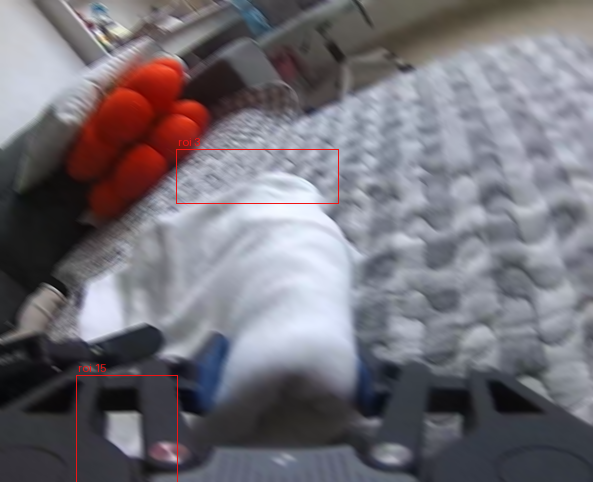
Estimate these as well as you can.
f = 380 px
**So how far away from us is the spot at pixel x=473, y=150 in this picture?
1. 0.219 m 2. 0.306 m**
1

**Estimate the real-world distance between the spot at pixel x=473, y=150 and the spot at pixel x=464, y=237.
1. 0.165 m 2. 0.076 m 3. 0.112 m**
2

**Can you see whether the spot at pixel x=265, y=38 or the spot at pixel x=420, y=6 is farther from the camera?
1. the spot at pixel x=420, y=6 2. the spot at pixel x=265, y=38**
1

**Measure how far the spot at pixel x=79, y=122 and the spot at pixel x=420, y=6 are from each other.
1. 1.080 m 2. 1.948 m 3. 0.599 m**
2

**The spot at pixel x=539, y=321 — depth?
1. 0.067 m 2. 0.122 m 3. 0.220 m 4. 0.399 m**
2

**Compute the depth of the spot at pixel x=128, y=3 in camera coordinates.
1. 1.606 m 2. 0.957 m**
1

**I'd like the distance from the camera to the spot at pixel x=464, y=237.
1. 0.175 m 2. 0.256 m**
1

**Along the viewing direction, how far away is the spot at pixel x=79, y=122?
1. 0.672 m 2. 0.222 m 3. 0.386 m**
1

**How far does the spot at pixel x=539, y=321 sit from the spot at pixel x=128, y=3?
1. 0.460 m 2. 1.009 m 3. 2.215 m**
3

